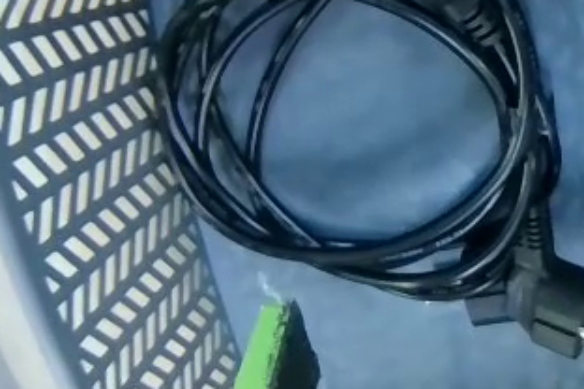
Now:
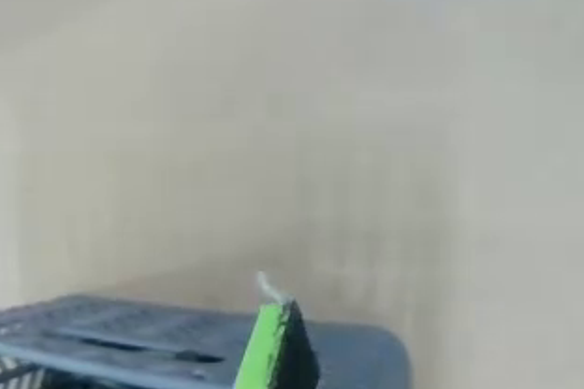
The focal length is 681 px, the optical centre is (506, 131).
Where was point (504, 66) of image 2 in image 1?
out of view
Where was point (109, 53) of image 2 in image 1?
out of view
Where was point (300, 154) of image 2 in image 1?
out of view
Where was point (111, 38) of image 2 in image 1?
out of view
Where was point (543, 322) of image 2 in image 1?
out of view
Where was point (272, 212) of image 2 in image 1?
out of view
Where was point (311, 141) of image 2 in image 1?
out of view
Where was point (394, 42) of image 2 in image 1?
out of view
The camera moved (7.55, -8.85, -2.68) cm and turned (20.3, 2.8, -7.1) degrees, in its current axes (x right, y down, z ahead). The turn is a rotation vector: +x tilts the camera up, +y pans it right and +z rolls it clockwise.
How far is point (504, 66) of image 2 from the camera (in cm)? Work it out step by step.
Match in image 1: out of view, so can't triangulate
Depth ≈ 31.6 cm
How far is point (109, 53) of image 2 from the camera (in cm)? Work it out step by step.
Match in image 1: out of view, so can't triangulate
Depth ≈ 31.0 cm
